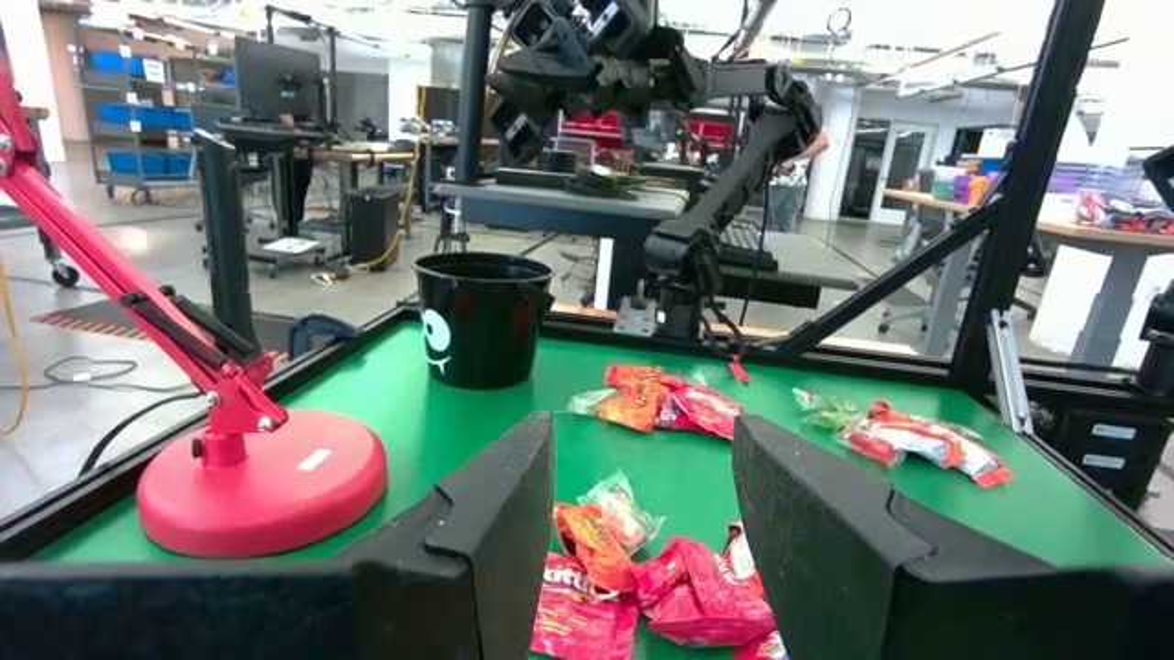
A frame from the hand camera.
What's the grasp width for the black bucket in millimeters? About 115mm, judging by the image.
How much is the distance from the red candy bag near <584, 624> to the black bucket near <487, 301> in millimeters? About 325mm.
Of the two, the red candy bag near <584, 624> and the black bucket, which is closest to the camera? The red candy bag, I think.
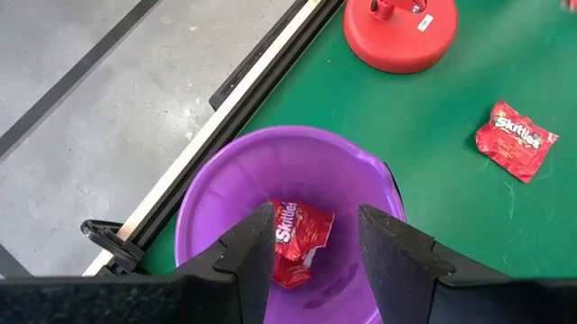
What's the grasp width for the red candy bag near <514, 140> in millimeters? About 78mm, judging by the image.
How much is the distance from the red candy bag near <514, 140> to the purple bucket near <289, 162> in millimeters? About 284mm.
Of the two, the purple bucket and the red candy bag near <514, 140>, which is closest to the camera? The purple bucket, I think.
